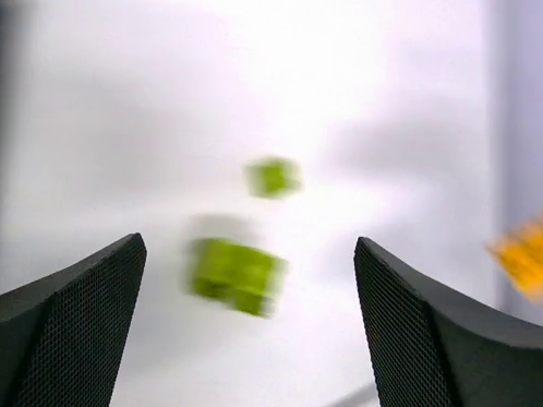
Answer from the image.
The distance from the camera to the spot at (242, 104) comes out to 41.8 cm.
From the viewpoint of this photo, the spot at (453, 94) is 70.8 cm away.
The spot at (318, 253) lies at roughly 49.0 cm from the camera.
